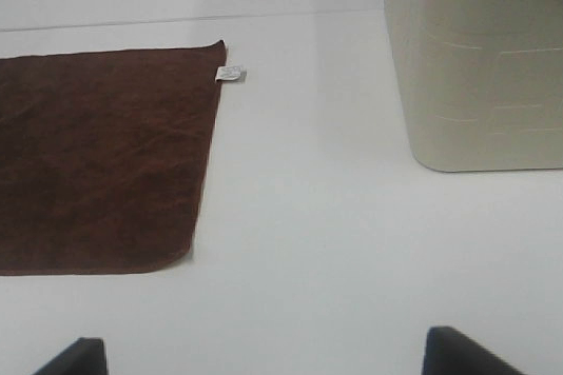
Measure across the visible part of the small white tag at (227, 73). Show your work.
Physical size ~ 3.0 cm
Endpoints: (216, 73), (244, 73)
Apparent size = 244 - 216 = 28 px
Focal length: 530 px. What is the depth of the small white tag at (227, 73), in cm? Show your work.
Distance from the camera = focal length * physical size / apparent size = 530 * 3.0 / 28 = 56.8 cm
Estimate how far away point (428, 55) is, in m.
0.383
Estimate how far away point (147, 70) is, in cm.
59.5
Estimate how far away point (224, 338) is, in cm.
39.1
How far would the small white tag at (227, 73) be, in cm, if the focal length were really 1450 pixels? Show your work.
Distance from the camera = focal length * physical size / apparent size = 1450 * 3.0 / 28 = 155.4 cm
